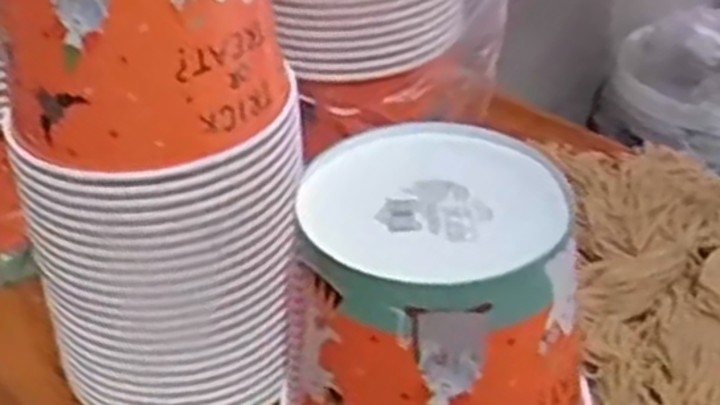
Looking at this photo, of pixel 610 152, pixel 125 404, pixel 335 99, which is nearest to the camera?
pixel 125 404

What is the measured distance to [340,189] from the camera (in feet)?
1.590

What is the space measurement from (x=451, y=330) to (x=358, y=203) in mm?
82

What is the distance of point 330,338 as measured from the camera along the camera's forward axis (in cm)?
45.7

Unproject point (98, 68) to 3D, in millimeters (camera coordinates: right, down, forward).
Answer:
(-123, -63, 442)

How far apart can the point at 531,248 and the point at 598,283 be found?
0.629 ft

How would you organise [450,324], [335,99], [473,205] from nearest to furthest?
[450,324], [473,205], [335,99]

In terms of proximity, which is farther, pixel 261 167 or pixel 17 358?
pixel 17 358

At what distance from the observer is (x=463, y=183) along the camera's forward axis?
1.611 feet

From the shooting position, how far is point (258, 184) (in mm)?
508

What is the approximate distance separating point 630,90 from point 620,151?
788 millimetres

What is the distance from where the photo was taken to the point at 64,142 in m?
0.465

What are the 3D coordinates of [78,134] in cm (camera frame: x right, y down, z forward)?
(-13.7, -3.3, 46.1)

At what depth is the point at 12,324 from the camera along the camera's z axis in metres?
0.648

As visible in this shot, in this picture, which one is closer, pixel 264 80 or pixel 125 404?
pixel 264 80

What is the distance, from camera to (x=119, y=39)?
0.435 meters

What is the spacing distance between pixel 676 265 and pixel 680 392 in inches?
3.87

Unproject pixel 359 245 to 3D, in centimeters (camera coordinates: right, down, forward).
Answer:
(-0.1, 1.9, 44.4)

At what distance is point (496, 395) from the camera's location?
1.491 ft

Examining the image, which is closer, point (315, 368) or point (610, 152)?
point (315, 368)

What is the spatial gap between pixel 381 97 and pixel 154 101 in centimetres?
23.4

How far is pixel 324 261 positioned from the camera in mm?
438

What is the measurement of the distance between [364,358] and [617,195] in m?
0.330
